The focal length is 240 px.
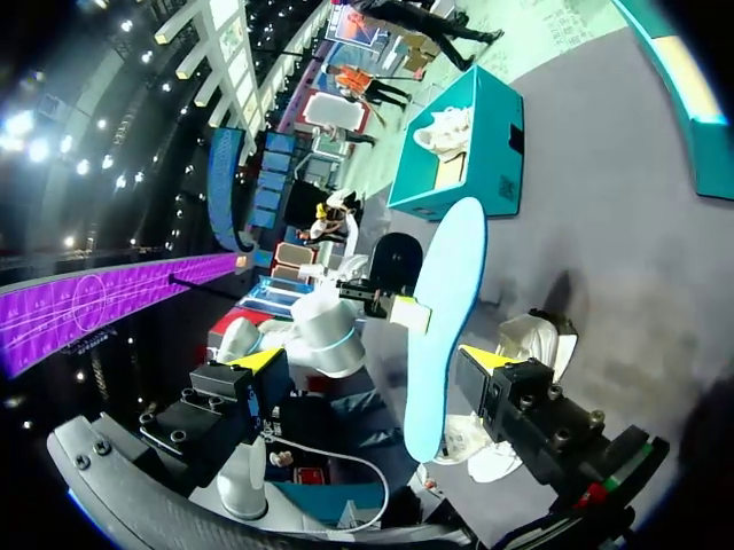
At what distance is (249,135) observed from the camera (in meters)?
6.506

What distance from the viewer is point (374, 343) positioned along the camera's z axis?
93.8 cm

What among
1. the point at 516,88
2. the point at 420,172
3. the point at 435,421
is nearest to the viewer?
the point at 435,421

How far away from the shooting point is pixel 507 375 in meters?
0.065

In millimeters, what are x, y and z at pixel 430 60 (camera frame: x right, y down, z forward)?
(1035, -3617, 3100)

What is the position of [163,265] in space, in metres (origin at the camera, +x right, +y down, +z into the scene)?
(-6.120, 0.051, 5.172)

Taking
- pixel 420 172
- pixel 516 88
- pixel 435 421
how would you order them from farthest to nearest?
pixel 420 172, pixel 516 88, pixel 435 421

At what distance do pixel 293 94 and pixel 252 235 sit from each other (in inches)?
199.27

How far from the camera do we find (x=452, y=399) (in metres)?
0.440

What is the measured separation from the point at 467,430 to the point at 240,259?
820.4 cm

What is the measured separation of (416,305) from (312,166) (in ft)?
25.792

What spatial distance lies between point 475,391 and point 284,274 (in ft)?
24.739

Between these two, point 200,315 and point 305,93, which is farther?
point 305,93

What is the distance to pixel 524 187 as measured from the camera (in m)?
0.381

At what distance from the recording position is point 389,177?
3.959 m

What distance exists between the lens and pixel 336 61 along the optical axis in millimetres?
5734

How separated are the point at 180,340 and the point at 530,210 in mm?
7840

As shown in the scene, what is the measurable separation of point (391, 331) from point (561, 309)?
606mm

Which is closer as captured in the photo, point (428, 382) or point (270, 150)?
point (428, 382)

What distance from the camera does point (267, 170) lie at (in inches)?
264.58

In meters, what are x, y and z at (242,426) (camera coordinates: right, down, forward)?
(-0.047, 0.059, 0.063)

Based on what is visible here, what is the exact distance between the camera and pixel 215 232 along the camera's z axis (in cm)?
651.0
